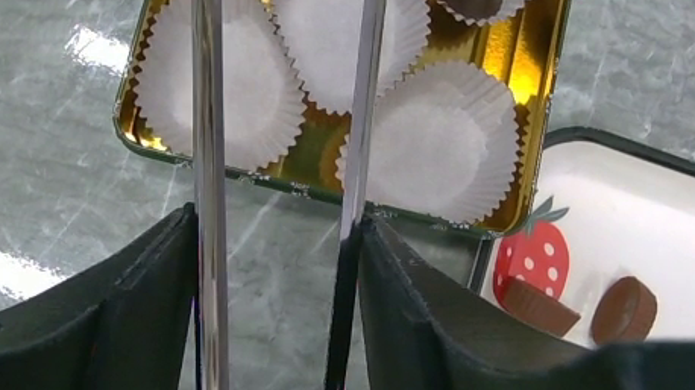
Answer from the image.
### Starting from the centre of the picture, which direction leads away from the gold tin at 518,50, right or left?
Left

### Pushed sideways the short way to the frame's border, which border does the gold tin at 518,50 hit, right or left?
Right

